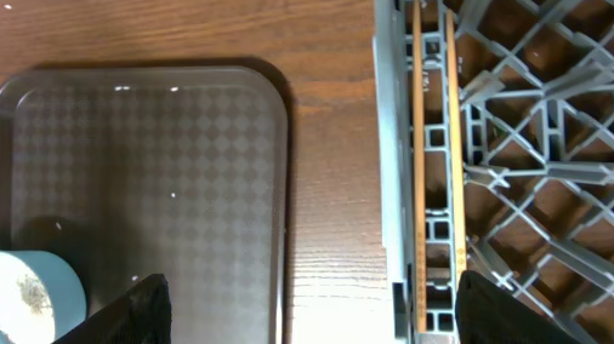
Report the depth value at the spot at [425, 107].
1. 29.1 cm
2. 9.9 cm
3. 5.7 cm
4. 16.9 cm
1. 29.1 cm

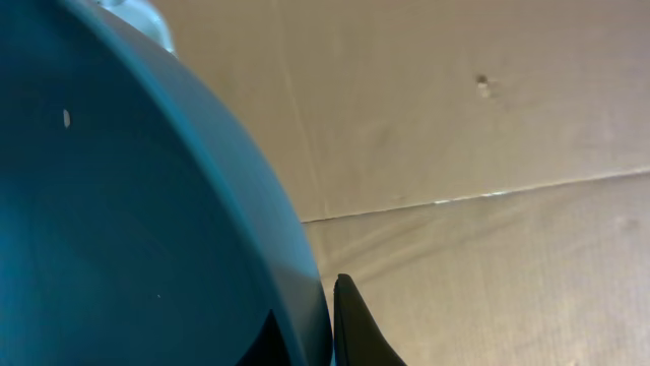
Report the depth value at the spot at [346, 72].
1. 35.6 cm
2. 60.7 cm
1. 35.6 cm

